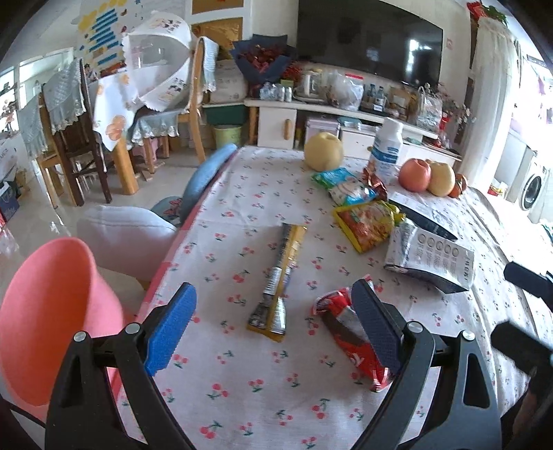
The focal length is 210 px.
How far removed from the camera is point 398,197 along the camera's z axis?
0.293 meters

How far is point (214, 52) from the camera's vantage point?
3.303ft

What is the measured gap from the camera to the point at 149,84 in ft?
2.858

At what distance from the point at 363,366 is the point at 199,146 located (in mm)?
1425

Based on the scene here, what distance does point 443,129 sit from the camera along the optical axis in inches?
44.90

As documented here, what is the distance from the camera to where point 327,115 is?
4.171 ft

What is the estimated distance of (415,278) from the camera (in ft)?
0.695

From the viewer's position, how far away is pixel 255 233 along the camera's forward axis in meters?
0.266

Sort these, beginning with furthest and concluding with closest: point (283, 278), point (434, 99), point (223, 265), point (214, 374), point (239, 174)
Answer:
point (434, 99) → point (239, 174) → point (223, 265) → point (283, 278) → point (214, 374)

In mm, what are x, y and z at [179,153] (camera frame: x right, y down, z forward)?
(-793, -614, 1592)

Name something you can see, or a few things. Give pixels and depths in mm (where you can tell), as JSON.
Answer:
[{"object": "pink bucket", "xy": [45, 312]}, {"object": "grey cushioned stool", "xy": [128, 239], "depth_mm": 263}, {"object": "cherry-print tablecloth", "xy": [242, 381], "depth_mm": 134}, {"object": "crumpled red wrapper", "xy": [340, 312], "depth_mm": 165}, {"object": "silver bag", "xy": [428, 256], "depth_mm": 196}, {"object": "orange snack bag", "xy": [366, 222], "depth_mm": 255}]

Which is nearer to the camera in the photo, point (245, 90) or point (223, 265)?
point (223, 265)

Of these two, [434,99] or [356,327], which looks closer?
[356,327]

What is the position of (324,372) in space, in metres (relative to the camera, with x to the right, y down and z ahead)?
(0.042, 0.121, 0.140)

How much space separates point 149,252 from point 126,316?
11.0cm

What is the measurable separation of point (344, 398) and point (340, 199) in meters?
0.261

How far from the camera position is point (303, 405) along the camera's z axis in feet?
0.390

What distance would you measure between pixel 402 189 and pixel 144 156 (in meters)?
1.664
